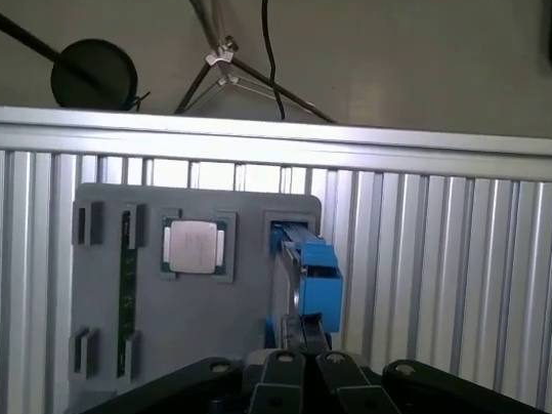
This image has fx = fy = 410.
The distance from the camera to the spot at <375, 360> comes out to 354 millimetres.
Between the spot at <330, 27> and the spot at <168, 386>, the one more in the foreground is the spot at <168, 386>.
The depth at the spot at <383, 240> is 353 millimetres.
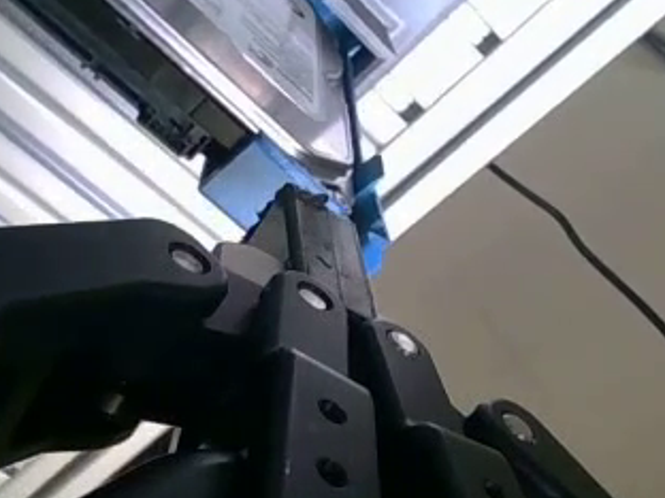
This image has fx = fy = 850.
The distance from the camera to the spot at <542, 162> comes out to 1271 millimetres.
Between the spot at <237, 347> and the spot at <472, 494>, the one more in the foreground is the spot at <472, 494>.
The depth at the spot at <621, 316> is 1442 millimetres.
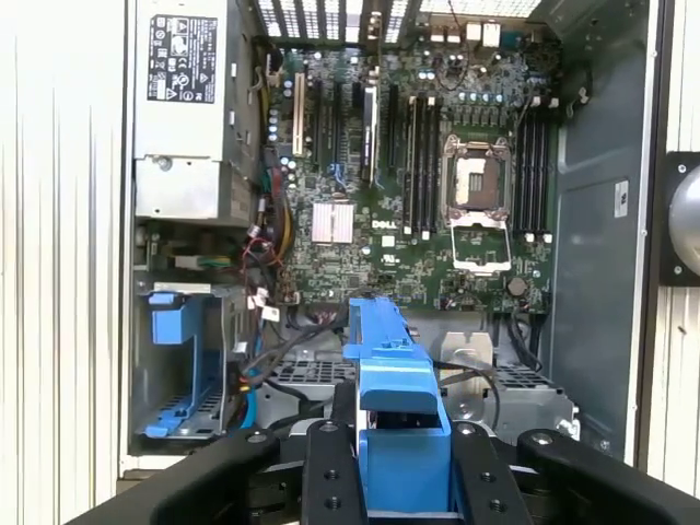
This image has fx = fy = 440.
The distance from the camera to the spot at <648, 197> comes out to 343 millimetres.
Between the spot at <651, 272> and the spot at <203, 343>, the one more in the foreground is the spot at <651, 272>.
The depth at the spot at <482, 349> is 409 millimetres.
